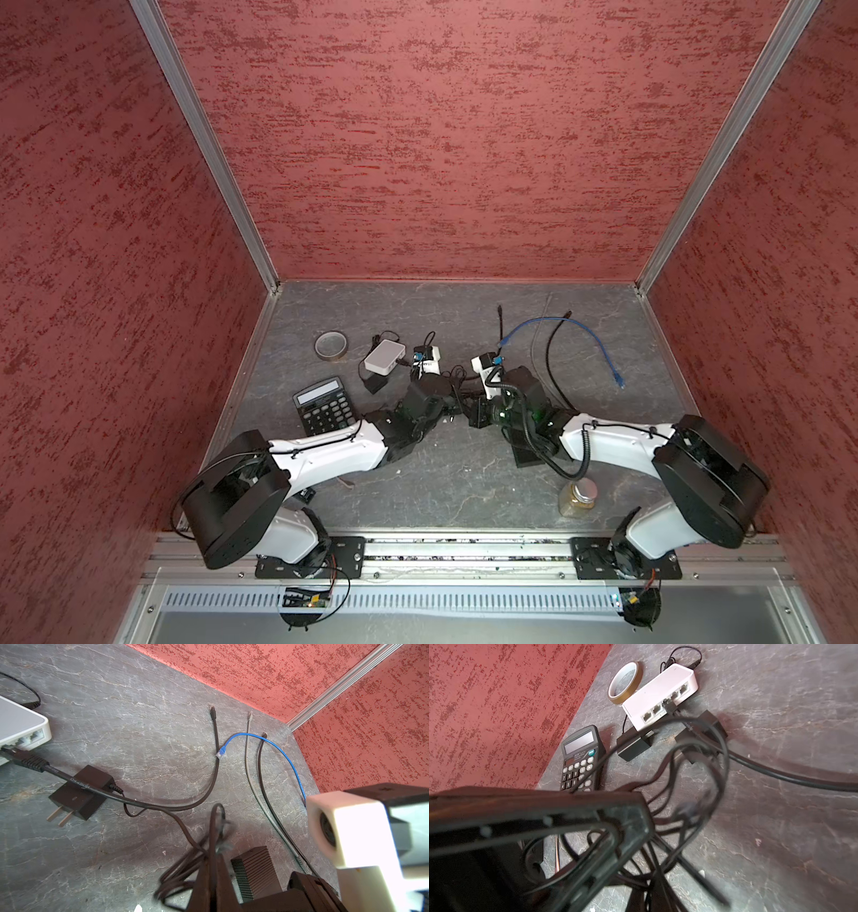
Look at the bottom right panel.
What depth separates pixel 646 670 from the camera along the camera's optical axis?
0.392 meters

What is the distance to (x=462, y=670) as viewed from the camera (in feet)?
1.446

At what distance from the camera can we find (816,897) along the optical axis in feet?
0.419

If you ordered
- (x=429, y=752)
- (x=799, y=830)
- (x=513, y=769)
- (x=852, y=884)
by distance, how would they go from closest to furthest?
1. (x=852, y=884)
2. (x=799, y=830)
3. (x=429, y=752)
4. (x=513, y=769)

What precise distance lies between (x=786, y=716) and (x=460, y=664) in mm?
638

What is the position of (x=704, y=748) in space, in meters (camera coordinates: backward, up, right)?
(-0.218, 0.031, 0.071)

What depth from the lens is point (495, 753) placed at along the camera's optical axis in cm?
51.7

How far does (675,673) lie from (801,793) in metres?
0.216

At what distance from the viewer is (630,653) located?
472 millimetres

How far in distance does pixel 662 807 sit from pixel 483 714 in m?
0.527

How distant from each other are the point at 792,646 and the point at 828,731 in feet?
0.362

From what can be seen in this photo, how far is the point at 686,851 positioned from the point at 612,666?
0.492 meters

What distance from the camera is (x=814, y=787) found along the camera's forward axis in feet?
0.495

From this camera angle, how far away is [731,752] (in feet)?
0.667

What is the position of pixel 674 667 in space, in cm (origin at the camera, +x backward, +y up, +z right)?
(-29.3, 16.0, 4.7)

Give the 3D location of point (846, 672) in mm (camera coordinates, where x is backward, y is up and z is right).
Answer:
(-166, 87, 180)

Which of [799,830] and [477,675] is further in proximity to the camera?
[477,675]

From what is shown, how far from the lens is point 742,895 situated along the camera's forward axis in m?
0.154

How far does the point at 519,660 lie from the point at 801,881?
67.4cm

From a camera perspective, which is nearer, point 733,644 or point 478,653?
point 733,644

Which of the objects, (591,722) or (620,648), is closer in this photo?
(591,722)

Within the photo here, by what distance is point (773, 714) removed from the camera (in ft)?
0.636

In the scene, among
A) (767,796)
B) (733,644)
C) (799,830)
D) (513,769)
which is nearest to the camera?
(799,830)
